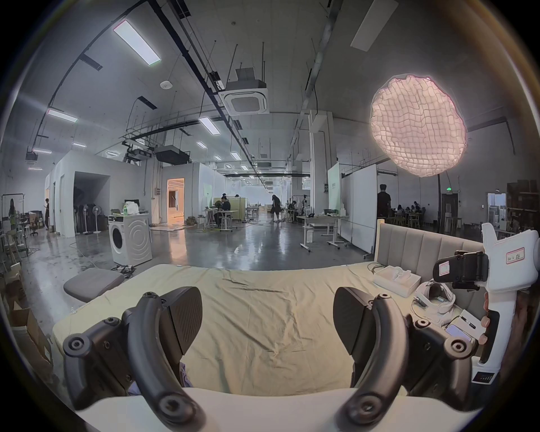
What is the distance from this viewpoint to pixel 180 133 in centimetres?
587.4

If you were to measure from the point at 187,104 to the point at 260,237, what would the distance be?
576.5cm

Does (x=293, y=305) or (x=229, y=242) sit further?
(x=229, y=242)

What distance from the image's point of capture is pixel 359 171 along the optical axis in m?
3.212

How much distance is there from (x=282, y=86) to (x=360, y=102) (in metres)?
3.104

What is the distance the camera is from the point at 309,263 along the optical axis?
2603 millimetres

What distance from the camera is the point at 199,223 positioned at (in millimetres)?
6462

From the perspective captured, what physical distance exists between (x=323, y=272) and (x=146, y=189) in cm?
793.6

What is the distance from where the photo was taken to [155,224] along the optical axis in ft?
20.376

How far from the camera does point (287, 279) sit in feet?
3.406

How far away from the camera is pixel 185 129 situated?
5848mm

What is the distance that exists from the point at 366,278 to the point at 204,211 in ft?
22.882

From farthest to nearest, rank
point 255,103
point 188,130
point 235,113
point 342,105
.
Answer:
1. point 188,130
2. point 342,105
3. point 235,113
4. point 255,103

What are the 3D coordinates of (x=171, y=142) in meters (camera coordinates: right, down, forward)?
(-4.418, -3.339, 5.806)

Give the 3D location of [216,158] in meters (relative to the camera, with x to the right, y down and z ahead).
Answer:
(-2.743, -2.949, 7.460)

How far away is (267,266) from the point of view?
2.550m

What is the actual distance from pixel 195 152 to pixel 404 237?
8.238 metres

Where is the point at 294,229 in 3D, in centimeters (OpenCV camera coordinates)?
(91.1, 48.6, 595.0)

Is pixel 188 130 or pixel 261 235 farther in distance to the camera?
pixel 188 130

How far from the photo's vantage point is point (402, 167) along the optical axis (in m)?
1.062

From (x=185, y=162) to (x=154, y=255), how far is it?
555.0 centimetres

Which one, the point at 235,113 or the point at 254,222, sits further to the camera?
the point at 254,222

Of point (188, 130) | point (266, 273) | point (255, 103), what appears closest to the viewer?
point (266, 273)
